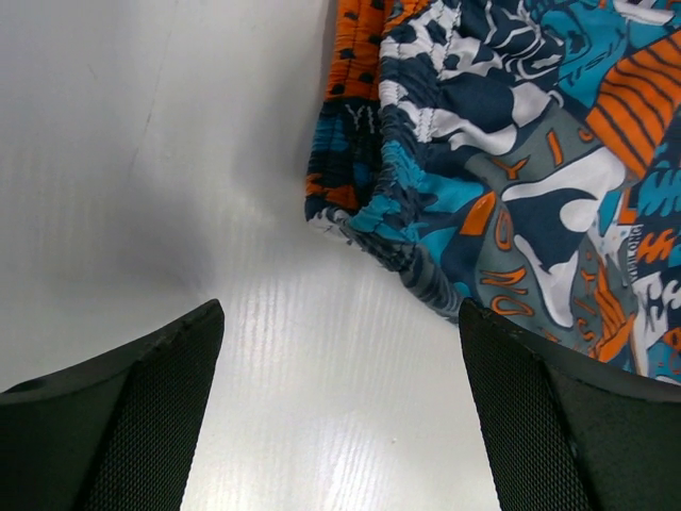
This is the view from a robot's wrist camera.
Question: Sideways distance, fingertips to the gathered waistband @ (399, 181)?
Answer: Right: 2 cm.

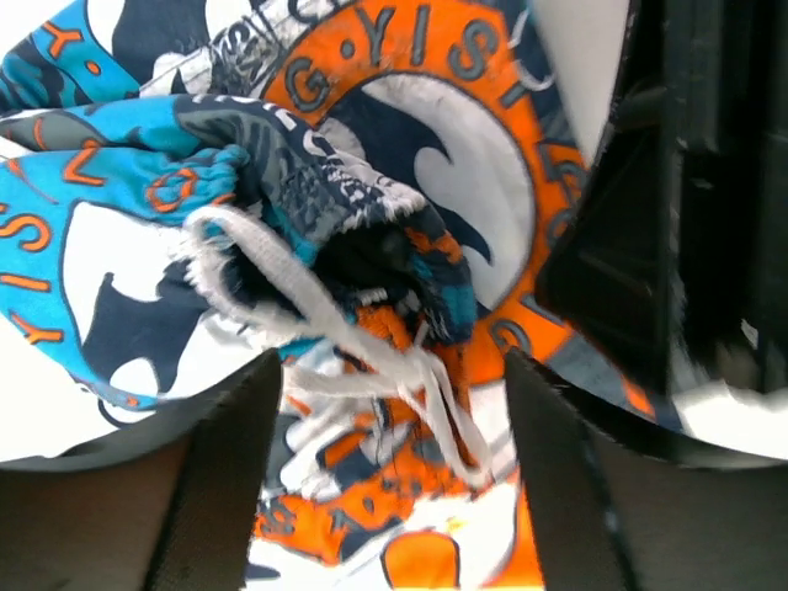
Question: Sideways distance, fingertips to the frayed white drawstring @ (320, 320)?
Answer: Left: 2 cm.

